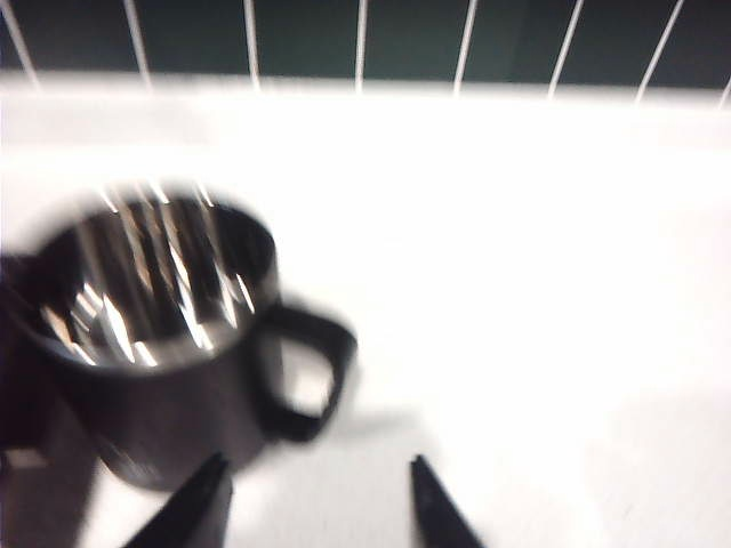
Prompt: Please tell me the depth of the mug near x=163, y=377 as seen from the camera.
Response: 15.6 centimetres.

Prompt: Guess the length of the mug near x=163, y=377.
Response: 11.6 centimetres.

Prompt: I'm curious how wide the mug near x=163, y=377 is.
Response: 7.8 centimetres.

